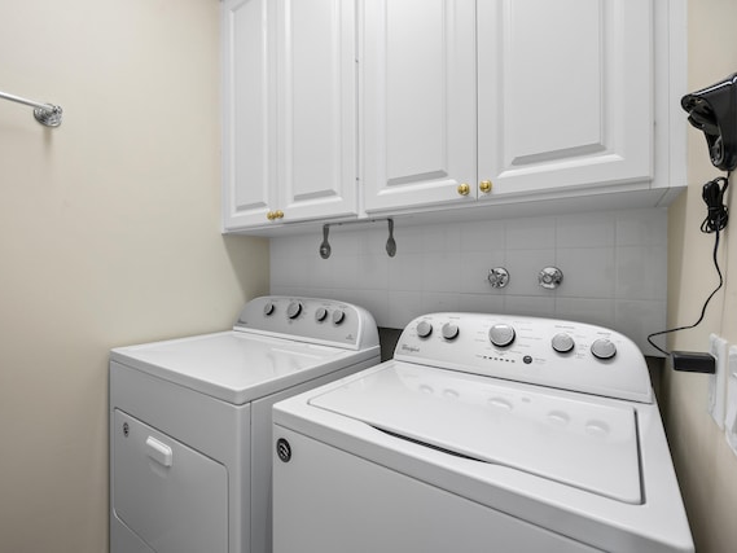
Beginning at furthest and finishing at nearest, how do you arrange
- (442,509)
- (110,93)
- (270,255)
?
(270,255), (110,93), (442,509)

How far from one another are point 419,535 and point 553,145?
895 mm

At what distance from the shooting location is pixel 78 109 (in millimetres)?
1246

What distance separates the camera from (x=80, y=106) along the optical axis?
1.25 meters

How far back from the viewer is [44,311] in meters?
1.17

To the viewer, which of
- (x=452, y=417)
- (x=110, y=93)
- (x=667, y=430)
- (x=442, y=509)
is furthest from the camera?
(x=110, y=93)

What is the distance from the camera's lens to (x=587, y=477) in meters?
0.57

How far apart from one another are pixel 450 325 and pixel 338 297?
0.64 m

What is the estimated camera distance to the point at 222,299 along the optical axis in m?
1.70

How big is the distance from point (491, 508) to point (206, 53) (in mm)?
1938

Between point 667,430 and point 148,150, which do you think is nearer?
point 667,430

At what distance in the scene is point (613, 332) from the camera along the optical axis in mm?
981

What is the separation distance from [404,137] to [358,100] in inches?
9.4

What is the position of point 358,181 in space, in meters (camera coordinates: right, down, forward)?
(-0.04, -0.32, 1.23)

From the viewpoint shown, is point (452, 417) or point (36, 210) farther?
point (36, 210)

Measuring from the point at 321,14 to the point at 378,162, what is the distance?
0.60 meters

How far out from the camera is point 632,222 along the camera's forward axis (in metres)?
1.11

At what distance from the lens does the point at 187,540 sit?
3.35 ft

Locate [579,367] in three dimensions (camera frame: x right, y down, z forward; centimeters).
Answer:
(55, 24, 97)

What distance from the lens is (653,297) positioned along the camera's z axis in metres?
1.09

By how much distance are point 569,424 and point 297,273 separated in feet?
4.43

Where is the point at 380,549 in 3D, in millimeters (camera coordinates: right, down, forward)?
(19, 485, 649)
